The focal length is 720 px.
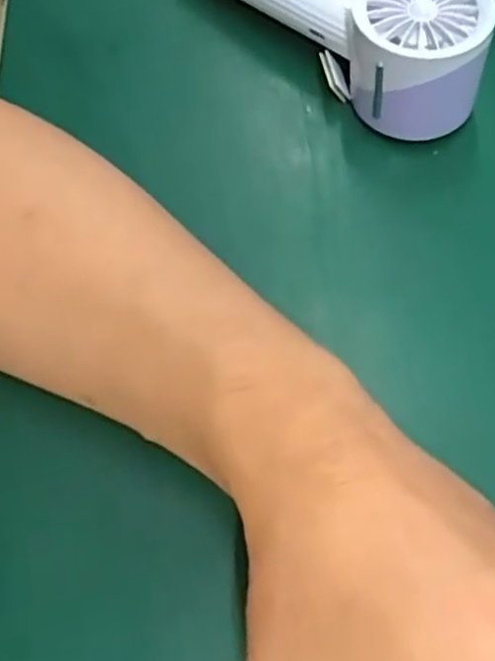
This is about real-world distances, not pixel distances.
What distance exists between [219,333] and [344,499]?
0.209 ft

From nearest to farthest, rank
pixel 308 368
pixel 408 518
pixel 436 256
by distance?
pixel 408 518 < pixel 308 368 < pixel 436 256

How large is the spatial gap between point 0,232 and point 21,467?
9.6cm

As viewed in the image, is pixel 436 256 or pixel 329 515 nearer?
pixel 329 515

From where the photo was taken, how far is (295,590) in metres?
0.22

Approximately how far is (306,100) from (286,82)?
1.4 cm

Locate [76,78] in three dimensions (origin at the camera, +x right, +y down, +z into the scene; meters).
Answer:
(-0.090, -0.133, 0.373)

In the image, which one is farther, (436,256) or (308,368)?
(436,256)

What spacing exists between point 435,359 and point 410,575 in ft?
0.51

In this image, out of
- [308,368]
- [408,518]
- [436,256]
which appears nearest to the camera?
[408,518]

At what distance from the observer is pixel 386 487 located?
8.68 inches

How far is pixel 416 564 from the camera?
0.669 ft

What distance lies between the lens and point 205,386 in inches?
9.16

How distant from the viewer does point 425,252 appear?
12.86 inches

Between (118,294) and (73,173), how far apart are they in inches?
2.35

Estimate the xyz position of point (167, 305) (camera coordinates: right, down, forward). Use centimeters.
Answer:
(-2.6, -0.9, 24.6)

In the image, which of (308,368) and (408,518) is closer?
(408,518)

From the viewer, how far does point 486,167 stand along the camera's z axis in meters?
0.33

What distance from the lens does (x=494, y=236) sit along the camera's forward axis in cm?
32.3

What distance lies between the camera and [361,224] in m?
0.33

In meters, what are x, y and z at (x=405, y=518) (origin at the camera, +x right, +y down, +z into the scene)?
(0.046, 0.052, 0.214)

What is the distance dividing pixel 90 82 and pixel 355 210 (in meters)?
0.16

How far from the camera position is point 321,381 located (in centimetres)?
24.1
